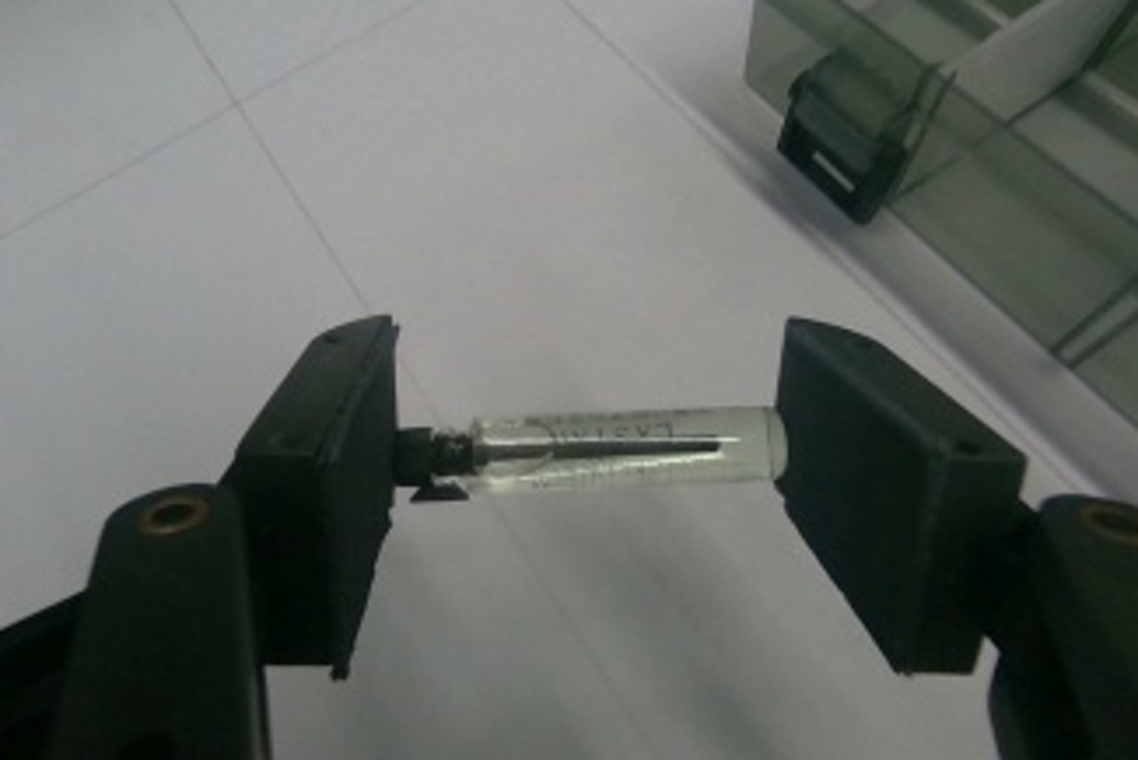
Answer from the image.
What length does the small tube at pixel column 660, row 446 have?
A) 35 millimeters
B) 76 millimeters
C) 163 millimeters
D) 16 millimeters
A)
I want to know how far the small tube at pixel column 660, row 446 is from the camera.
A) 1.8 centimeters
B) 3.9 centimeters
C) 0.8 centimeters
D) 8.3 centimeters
D)
